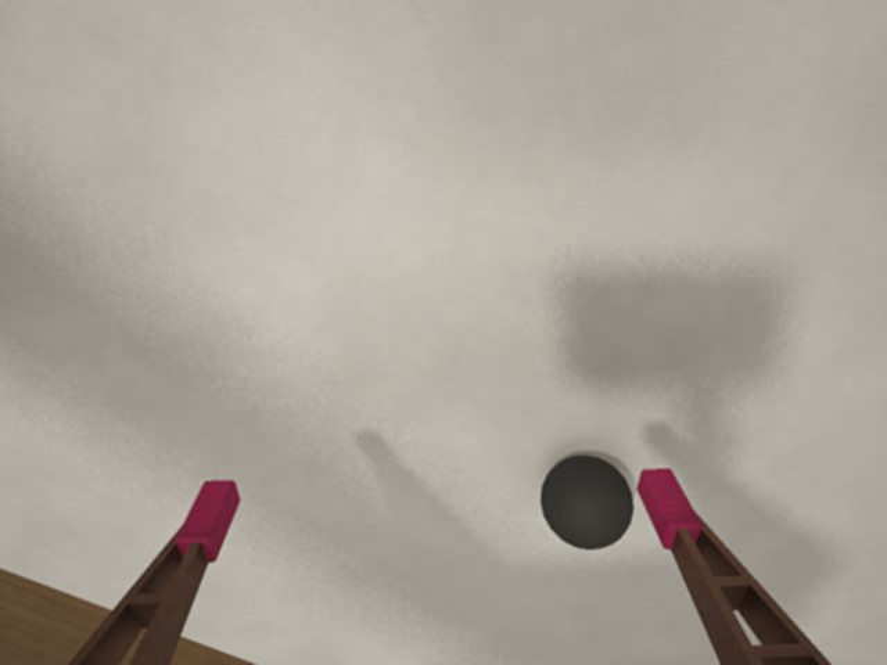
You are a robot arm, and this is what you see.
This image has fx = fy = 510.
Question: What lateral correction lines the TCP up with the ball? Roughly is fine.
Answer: right 2 inches

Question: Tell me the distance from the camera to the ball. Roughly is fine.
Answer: 7 inches

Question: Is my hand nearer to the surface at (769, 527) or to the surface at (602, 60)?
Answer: the surface at (602, 60)

